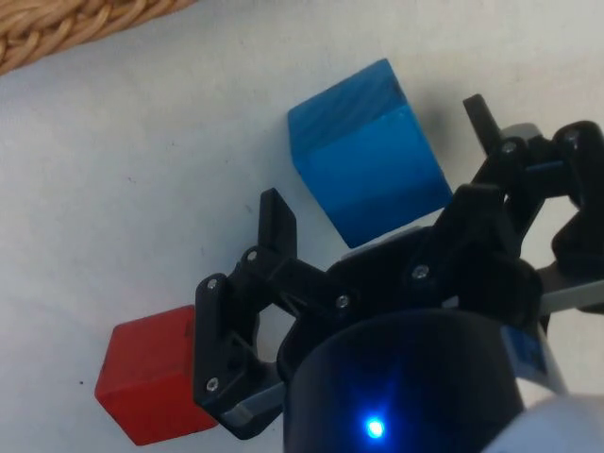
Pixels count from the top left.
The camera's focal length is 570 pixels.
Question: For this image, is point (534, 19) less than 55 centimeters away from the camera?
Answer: Yep

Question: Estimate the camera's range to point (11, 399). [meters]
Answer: 0.366 meters

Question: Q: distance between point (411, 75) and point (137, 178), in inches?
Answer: 5.3 inches

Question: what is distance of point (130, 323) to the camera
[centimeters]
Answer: 32.7 centimeters

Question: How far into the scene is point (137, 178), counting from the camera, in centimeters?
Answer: 27.4 centimeters

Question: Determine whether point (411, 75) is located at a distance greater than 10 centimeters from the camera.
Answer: Yep

